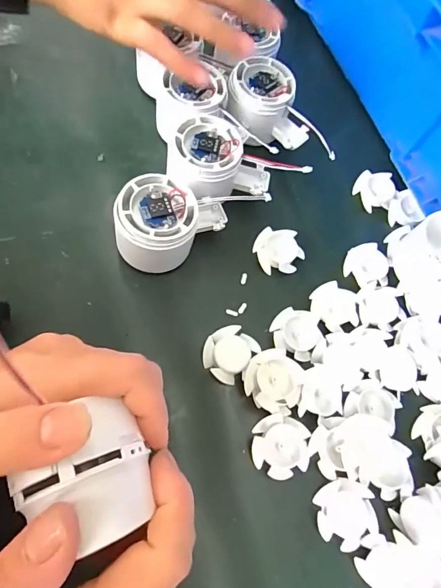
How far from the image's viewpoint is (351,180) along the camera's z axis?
1.218 feet

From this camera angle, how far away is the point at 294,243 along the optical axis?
328 millimetres

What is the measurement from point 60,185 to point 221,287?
0.517 feet

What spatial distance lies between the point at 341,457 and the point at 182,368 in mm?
128

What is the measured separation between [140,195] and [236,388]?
0.509 ft

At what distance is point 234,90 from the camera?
332 millimetres

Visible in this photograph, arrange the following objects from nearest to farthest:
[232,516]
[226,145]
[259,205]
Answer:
[232,516]
[226,145]
[259,205]

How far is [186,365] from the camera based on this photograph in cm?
28.8

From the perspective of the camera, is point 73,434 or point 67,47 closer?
point 73,434

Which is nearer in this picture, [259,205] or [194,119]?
[194,119]

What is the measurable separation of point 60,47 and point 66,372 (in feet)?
1.07

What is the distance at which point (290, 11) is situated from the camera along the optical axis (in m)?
0.46

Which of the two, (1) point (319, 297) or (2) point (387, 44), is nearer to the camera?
(1) point (319, 297)

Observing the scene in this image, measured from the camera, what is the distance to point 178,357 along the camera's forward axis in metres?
0.29

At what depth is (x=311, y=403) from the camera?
276mm

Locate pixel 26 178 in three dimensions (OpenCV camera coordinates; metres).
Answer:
(-0.161, -0.096, 0.319)

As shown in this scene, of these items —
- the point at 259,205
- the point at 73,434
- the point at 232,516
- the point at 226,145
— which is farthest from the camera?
the point at 259,205

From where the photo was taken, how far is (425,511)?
25.0 cm

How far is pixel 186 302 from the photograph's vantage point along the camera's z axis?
303 millimetres

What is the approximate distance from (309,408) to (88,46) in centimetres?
35.9

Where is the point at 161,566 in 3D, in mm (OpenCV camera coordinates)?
(-21, 98, 139)

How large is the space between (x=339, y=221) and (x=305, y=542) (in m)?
0.26

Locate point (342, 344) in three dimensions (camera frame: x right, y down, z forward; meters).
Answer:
(0.093, 0.039, 0.295)
